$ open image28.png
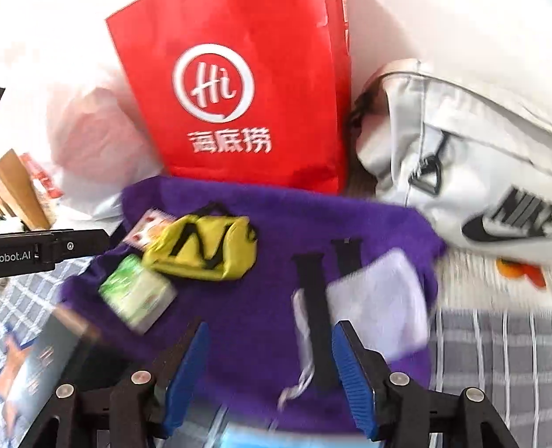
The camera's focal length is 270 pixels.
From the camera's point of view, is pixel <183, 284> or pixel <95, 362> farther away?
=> Pixel <183, 284>
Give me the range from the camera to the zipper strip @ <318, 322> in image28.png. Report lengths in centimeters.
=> 21.0 cm
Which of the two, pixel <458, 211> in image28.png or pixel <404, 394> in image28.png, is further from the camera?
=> Pixel <458, 211> in image28.png
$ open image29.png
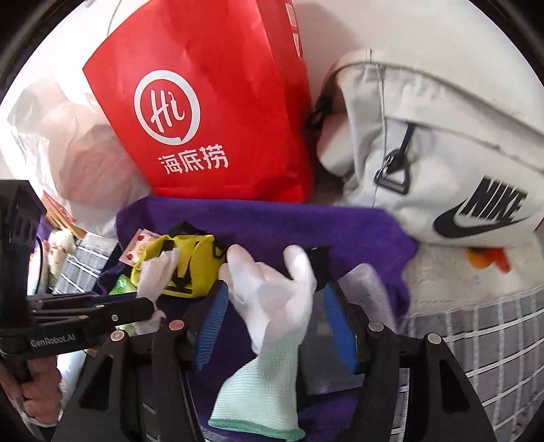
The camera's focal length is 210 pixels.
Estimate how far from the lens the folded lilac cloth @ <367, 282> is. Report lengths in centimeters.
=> 13.7 cm
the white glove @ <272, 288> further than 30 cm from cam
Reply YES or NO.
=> NO
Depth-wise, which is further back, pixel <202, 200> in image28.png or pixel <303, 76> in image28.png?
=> Pixel <202, 200> in image28.png
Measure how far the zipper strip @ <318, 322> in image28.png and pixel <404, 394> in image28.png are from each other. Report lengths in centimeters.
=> 15.4 cm
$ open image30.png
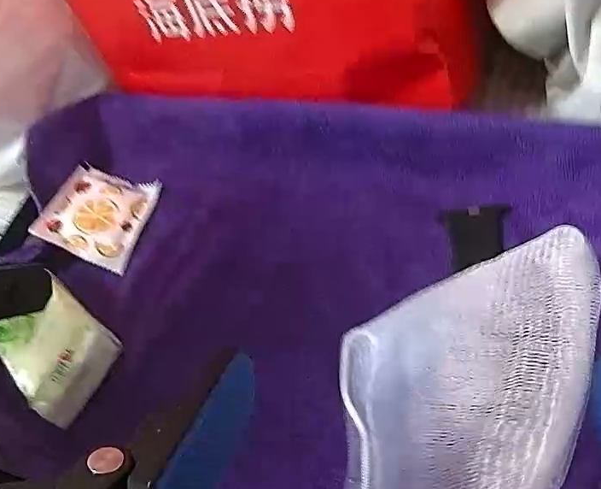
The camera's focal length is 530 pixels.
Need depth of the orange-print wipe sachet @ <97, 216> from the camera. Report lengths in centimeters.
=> 29.3 cm
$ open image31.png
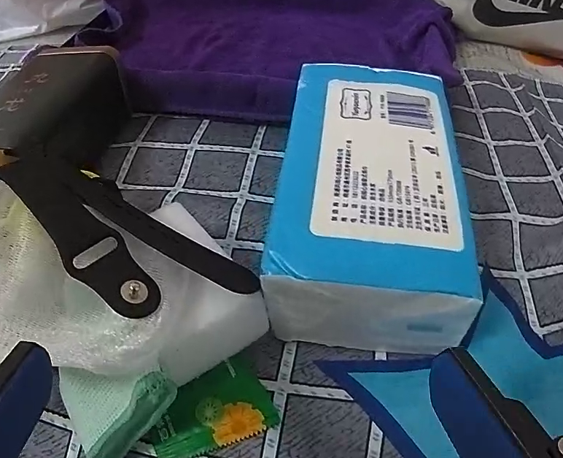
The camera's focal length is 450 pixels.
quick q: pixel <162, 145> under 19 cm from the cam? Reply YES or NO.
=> NO
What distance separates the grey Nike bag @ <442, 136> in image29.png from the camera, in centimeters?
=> 11.1 cm
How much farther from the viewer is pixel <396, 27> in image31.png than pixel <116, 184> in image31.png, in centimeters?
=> 12.0 cm
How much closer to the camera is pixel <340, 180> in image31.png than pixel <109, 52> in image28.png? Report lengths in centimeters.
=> 12.2 cm
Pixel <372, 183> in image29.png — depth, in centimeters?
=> 17.2 cm
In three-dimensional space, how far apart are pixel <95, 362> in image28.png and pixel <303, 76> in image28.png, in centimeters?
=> 29.3 cm
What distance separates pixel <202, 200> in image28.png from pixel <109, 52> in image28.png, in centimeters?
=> 31.9 cm
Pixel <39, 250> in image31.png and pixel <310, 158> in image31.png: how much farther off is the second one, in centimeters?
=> 4.9 cm
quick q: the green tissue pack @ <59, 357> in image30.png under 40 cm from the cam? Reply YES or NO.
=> YES
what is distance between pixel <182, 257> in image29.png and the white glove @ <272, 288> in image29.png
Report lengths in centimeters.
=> 10.4 cm
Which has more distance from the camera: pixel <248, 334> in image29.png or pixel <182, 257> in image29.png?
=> Pixel <182, 257> in image29.png
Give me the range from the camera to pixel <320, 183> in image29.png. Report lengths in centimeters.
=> 26.7 cm
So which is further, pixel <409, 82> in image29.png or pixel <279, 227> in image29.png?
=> Pixel <279, 227> in image29.png
